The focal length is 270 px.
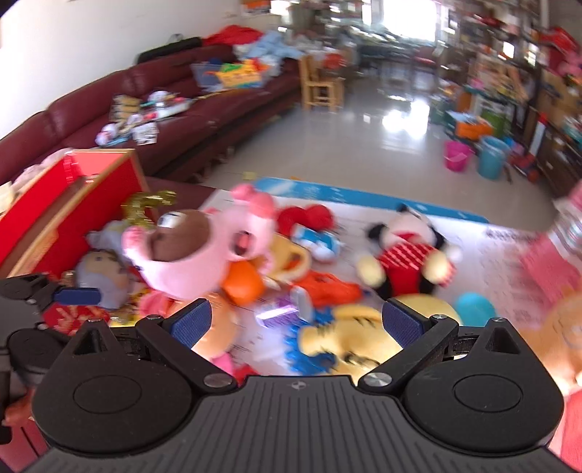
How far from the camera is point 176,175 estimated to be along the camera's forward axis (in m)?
1.37

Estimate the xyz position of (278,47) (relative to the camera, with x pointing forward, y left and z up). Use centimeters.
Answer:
(221.4, 21.2, 186.4)

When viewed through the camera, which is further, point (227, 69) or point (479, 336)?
point (227, 69)

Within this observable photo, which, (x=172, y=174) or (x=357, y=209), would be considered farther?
(x=172, y=174)

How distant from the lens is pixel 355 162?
1.74 m

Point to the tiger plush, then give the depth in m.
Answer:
(349,342), 0.280 m

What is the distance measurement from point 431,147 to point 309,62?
1.49 metres

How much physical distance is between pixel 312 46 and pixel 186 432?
337.9cm

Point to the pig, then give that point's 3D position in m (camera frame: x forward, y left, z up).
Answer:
(196,247), at (0.308, 0.122, -0.014)

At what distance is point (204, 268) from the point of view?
0.31m

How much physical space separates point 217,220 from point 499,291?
0.47 meters

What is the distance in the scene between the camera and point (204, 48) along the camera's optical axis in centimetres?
195.0

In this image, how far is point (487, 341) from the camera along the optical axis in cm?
6.5

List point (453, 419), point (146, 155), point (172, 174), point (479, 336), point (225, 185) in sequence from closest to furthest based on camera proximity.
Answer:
point (453, 419), point (479, 336), point (146, 155), point (172, 174), point (225, 185)

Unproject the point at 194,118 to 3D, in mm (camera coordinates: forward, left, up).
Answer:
(1459, 639, 720)

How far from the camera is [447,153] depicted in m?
1.55

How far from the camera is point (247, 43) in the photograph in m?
2.19

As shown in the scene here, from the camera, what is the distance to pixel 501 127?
5.708ft

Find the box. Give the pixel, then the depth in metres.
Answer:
(73, 203), 0.300 metres

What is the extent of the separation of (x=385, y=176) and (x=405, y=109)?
5.270 feet
